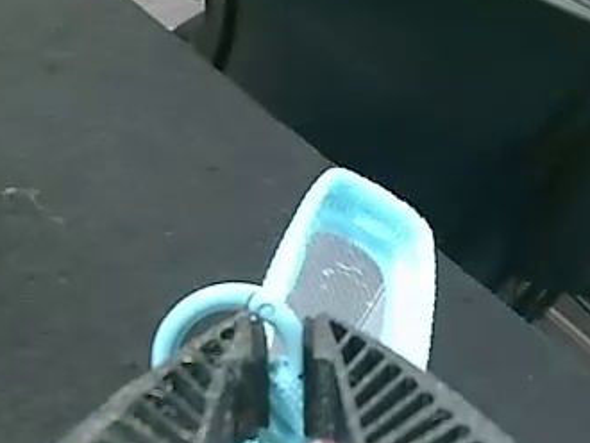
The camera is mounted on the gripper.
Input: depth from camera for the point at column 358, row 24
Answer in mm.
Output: 647 millimeters
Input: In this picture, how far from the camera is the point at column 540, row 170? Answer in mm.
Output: 680 millimeters
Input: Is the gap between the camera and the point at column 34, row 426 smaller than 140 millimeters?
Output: no
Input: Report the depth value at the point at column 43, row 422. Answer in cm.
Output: 35 centimeters
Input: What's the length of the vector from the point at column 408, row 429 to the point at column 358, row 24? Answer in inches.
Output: 23 inches
